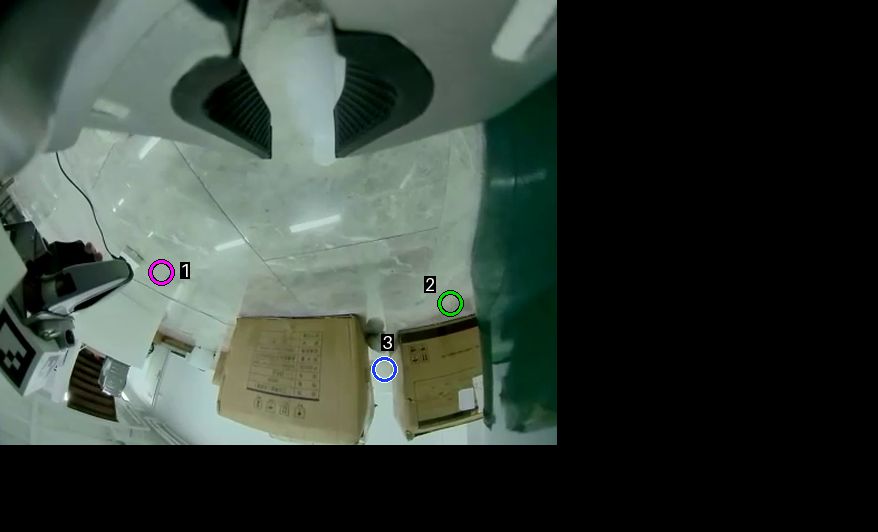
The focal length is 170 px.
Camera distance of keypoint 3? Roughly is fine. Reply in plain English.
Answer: Around 1415 millimeters.
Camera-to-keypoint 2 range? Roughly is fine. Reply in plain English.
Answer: Its depth is about 399 millimeters.
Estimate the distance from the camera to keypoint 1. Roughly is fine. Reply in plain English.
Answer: Roughly 597 millimeters.
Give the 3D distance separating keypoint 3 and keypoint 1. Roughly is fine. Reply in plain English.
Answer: It's about 2577 millimeters.
